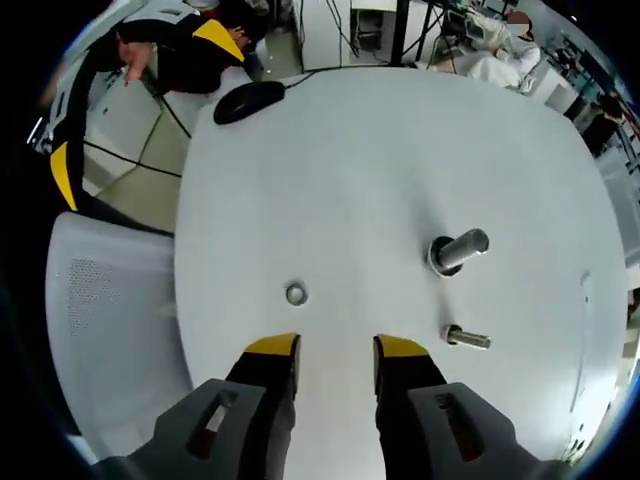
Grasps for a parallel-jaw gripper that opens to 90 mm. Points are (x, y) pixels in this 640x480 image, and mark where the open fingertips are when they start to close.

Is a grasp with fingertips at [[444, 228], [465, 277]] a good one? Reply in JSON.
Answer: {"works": true}

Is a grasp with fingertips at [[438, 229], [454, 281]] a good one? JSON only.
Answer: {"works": true}

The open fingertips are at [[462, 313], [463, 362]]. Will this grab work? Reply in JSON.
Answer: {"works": true}

